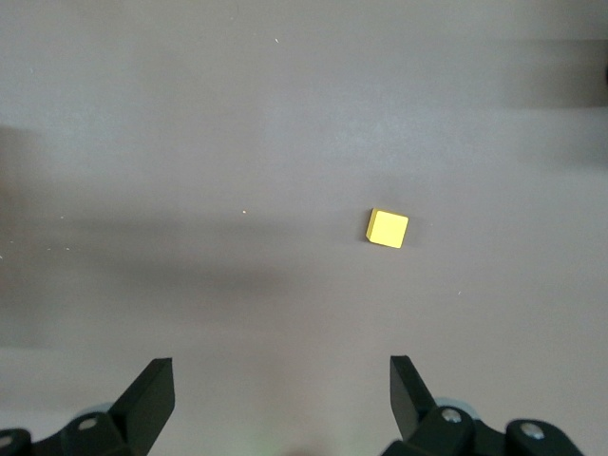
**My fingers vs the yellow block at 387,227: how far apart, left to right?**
Right: 13.8 centimeters.

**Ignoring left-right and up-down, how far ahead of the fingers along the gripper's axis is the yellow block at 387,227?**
40.1 centimeters.

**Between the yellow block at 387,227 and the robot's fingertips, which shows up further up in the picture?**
The yellow block at 387,227.

